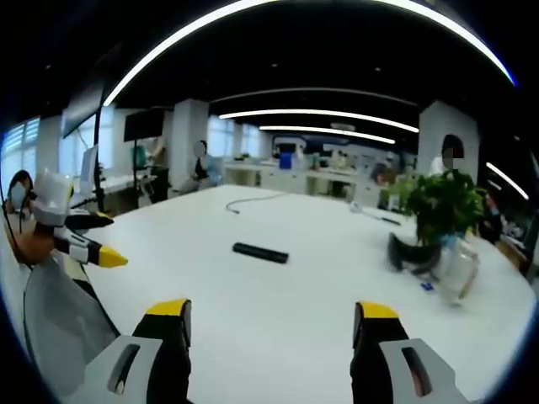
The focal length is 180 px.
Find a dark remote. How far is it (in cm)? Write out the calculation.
Position in the image: (278, 257)
Edge pixels: (232, 246), (287, 259)
Apparent size = √((287 - 232)² + (259 - 246)²) = 57 px
Real size ≈ 14.7 cm
Distance from the camera = focal length · real size / apparent size = 180 · 14.7 / 57 = 46.4 cm
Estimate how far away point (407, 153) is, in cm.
414.2
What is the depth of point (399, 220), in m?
0.798
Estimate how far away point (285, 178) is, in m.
2.909
